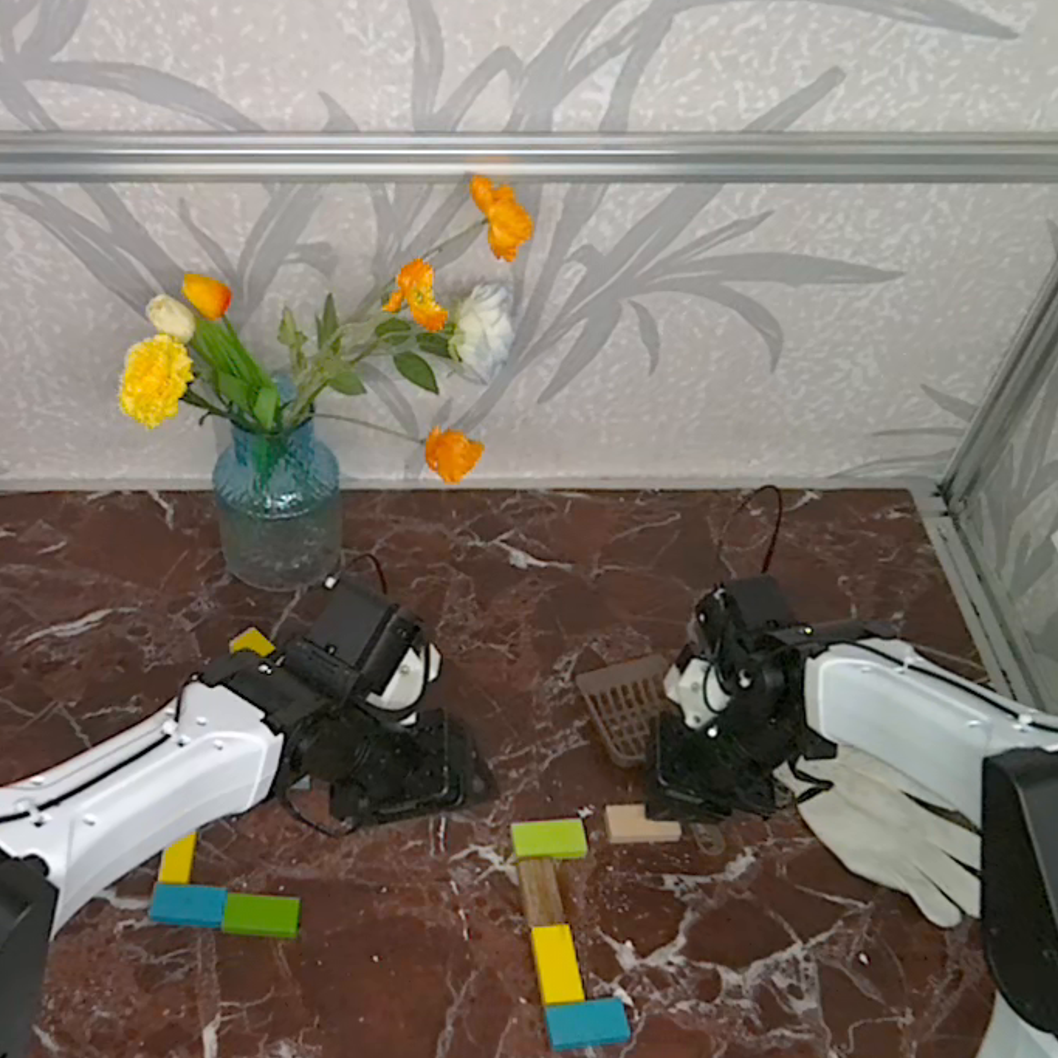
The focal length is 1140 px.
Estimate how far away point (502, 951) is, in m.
0.908
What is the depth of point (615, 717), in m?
1.051
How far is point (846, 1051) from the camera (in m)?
0.860
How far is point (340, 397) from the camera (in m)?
1.007
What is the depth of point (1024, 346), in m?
1.113
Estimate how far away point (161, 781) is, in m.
0.563
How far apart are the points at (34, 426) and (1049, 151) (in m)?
0.985
